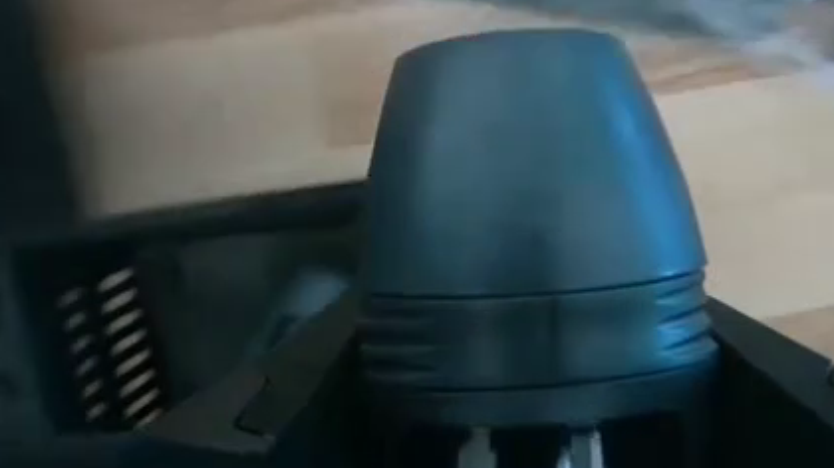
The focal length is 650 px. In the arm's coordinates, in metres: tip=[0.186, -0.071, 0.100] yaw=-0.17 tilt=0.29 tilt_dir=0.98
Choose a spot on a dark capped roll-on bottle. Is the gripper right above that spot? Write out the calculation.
Dark capped roll-on bottle: pixel (529, 304)
Going straight down, the gripper lands at: (530, 310)
Offset right in the image ≈ -0.008 m
Offset up in the image ≈ 0.011 m
Image right, in the arm's axes = (cos(yaw), sin(yaw)) = (cos(-0.17), sin(-0.17)) = (0.986, -0.169)
Image up, in the arm's axes = (-sin(yaw), cos(yaw)) = (0.169, 0.986)
Move = offset right · image right + offset up · image up = -0.008 · (0.986, -0.169) + 0.011 · (0.169, 0.986) = (-0.006, 0.012) m
New position = tip + move = (0.186, -0.071) + (-0.006, 0.012) = (0.180, -0.059) m
Distance to move = √((-0.006)² + 0.012²) = 0.013 m
Lined up (within 0.02 m)? 0.013 < 0.02, so yes
